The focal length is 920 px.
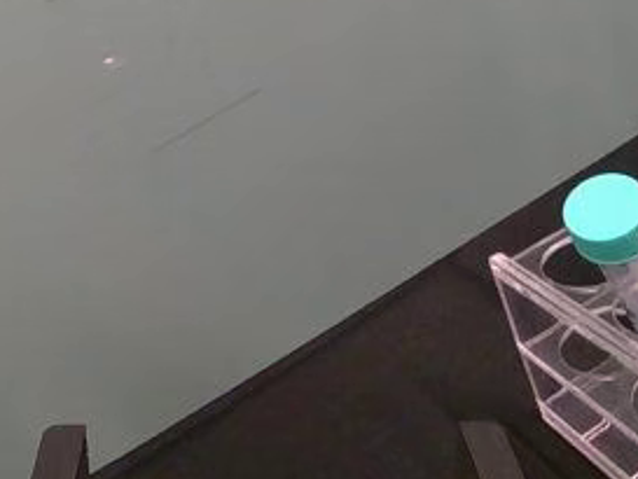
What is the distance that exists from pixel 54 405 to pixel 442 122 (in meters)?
0.427

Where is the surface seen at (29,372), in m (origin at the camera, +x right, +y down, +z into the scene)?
(-0.240, 0.110, 0.763)

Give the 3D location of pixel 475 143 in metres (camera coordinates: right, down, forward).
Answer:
(0.147, -0.093, 0.894)

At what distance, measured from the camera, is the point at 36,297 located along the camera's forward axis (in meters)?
0.745

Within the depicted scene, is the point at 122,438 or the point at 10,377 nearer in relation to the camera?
the point at 10,377

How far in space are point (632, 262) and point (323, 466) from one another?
0.192 m

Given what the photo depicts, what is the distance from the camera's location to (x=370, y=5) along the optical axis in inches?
31.14

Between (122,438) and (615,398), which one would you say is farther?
(122,438)

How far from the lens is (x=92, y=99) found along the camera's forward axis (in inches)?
28.02

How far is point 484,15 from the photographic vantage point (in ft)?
2.777

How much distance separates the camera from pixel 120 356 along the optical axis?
797 millimetres

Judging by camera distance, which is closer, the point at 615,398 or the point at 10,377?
the point at 615,398

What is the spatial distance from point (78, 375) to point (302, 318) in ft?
0.689

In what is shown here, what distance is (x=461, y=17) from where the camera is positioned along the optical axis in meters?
0.837

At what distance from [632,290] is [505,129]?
1.849 ft

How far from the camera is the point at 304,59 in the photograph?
78.2 cm

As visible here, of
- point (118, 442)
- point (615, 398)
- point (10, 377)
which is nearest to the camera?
point (615, 398)

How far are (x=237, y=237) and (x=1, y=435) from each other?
25.7cm

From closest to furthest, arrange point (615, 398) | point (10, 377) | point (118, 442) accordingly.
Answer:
point (615, 398) → point (10, 377) → point (118, 442)

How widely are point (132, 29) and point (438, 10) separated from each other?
283 millimetres

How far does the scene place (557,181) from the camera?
95.8 cm

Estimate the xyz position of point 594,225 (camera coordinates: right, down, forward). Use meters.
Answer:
(0.097, -0.006, 0.341)

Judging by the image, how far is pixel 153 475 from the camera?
0.492 m
